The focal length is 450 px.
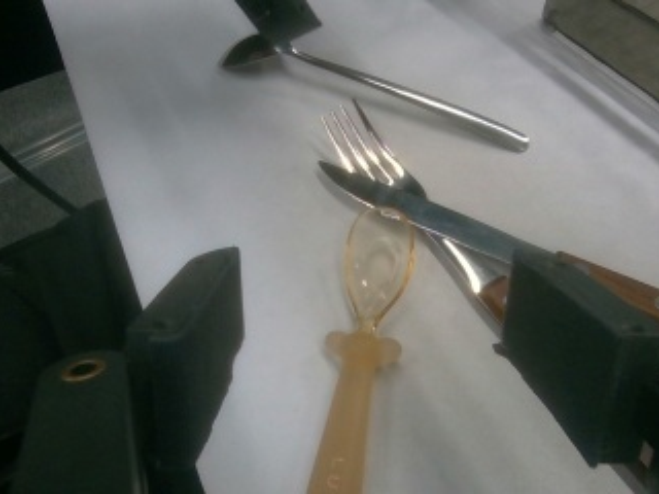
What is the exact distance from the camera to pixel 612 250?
0.568 feet

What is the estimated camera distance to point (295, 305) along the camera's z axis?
0.591 feet

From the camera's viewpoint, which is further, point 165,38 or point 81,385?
point 165,38

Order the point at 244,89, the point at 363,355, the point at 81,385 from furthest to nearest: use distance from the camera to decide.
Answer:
the point at 244,89, the point at 363,355, the point at 81,385

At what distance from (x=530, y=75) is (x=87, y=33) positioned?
0.283 metres

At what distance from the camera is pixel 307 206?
204mm

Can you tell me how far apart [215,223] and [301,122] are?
2.78 inches

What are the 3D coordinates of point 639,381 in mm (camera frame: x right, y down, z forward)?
(46, 20, 66)

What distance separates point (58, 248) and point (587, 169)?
31.4 cm

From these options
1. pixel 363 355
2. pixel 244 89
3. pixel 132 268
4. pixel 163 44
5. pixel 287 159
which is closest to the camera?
pixel 363 355

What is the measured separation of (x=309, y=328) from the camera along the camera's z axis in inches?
6.87

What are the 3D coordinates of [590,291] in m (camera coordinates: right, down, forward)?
(0.046, 0.008, 0.078)

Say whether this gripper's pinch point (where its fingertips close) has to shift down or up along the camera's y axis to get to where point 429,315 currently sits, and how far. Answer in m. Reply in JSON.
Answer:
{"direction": "down", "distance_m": 0.020}

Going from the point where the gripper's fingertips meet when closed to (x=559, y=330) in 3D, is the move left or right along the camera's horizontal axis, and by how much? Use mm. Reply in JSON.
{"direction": "right", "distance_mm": 31}

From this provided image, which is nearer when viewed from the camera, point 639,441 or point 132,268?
point 639,441

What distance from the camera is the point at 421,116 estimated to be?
0.223 meters

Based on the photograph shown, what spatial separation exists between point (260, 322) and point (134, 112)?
156mm

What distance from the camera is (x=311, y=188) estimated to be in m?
0.210

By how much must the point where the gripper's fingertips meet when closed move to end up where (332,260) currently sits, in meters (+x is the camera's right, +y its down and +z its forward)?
(-0.008, -0.001, 0.076)

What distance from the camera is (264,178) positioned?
217 mm

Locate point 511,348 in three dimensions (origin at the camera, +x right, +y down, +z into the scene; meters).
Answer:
(0.039, 0.022, 0.096)

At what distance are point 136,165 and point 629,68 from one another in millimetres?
247

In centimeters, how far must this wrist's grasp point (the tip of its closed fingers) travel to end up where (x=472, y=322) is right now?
7.3

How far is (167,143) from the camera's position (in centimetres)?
23.9

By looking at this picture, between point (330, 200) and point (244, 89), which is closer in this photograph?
point (330, 200)

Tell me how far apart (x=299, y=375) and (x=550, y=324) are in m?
0.104

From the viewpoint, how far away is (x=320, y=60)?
0.792ft
